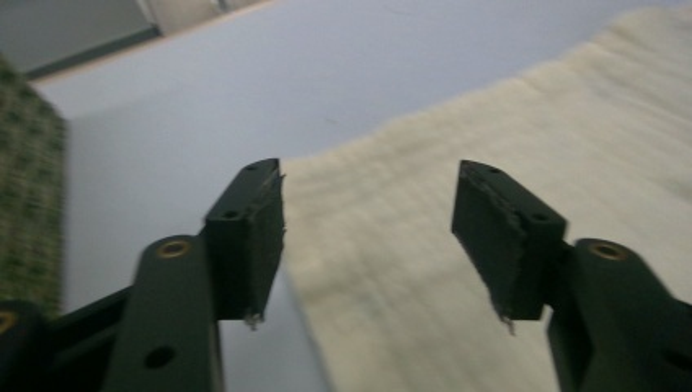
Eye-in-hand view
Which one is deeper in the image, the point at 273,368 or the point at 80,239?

the point at 80,239

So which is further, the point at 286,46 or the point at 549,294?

the point at 286,46

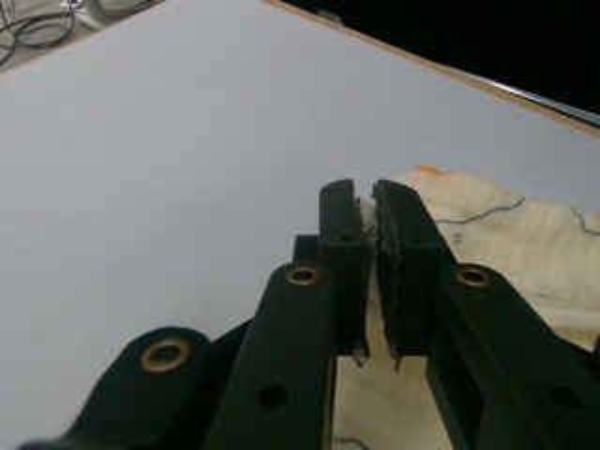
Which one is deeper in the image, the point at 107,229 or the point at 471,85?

the point at 471,85

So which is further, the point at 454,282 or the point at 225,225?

the point at 225,225

